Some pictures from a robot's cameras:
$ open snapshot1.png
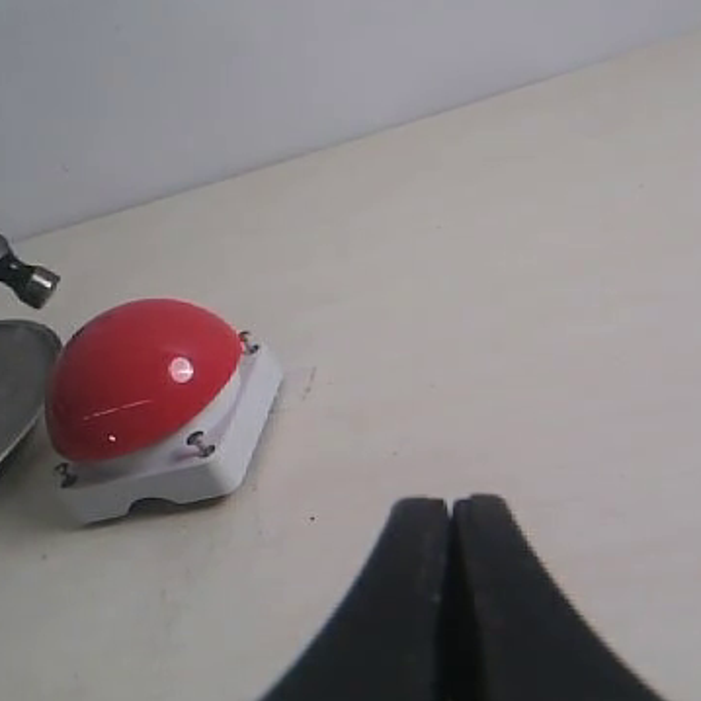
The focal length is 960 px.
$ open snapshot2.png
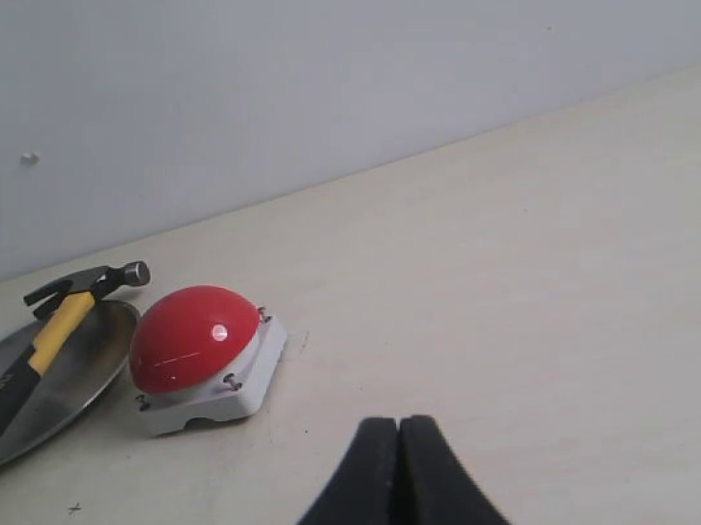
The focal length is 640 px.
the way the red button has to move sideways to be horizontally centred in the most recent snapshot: right.
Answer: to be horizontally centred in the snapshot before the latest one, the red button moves right.
